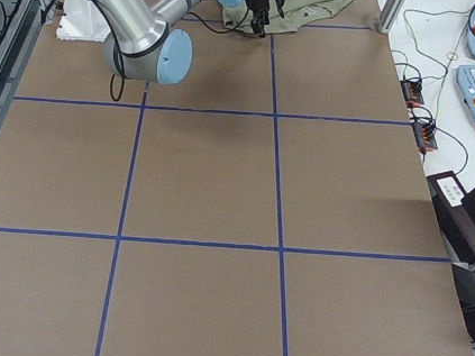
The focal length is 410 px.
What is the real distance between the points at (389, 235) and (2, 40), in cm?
228.7
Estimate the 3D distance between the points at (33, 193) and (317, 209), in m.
0.743
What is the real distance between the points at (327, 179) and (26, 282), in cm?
79.4
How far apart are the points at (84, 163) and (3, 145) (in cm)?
24.4
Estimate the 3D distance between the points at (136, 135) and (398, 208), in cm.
72.9
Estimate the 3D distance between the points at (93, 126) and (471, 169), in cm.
113.7
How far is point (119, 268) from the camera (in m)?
0.982
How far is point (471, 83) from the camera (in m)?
1.410
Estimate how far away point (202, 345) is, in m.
0.889
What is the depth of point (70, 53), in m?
1.391
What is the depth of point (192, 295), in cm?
94.8
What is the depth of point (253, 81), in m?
1.316
